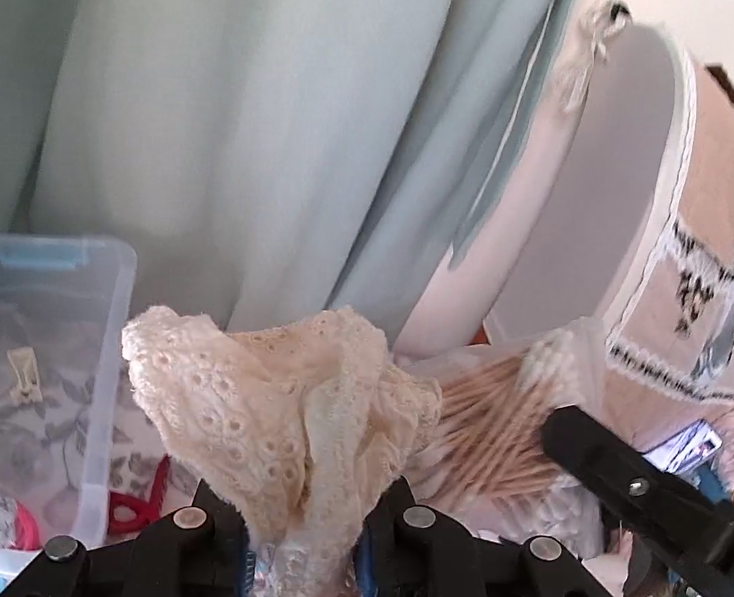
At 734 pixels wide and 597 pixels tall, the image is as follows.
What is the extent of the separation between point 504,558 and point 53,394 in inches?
18.15

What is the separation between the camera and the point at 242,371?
3.37 inches

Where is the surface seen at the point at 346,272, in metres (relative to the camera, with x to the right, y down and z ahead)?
(-0.022, -0.028, 0.448)

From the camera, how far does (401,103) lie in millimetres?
348

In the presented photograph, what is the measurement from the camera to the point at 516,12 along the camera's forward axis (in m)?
0.304

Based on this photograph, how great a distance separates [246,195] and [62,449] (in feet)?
1.031

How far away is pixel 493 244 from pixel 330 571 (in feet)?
1.477

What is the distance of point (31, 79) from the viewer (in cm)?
27.7

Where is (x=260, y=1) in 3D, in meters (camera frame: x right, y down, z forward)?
(-0.075, -0.247, 0.276)

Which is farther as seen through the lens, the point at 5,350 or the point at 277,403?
the point at 5,350

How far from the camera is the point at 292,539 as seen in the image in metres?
0.077

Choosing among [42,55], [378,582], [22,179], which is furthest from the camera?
[22,179]

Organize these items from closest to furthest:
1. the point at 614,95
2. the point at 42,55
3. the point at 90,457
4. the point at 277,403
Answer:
1. the point at 277,403
2. the point at 90,457
3. the point at 42,55
4. the point at 614,95

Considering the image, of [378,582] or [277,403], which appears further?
[277,403]

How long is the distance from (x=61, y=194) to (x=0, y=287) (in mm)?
125

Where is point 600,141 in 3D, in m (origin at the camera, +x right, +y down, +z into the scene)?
(0.274, -0.180, 0.407)

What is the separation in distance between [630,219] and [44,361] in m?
0.656

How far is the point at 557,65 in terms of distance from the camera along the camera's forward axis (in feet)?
1.282

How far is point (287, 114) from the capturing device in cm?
35.2

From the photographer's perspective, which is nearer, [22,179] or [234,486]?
[234,486]

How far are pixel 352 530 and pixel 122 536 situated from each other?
31.1 cm

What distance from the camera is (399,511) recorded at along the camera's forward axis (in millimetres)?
81

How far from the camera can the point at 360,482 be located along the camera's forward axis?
0.274 ft
